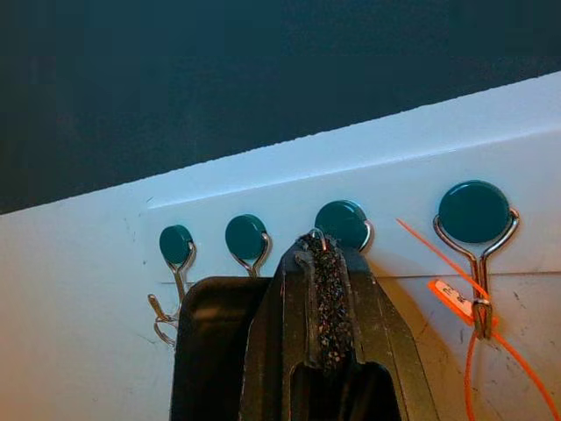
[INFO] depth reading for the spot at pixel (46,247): 25.2cm
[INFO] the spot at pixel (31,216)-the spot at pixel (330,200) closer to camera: the spot at pixel (330,200)
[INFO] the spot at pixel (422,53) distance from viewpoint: 11.0cm
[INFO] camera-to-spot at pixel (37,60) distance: 22.3cm
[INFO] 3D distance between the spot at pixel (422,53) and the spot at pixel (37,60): 23.3cm
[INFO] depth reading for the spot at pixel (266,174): 14.4cm
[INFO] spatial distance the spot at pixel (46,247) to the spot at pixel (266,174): 20.0cm
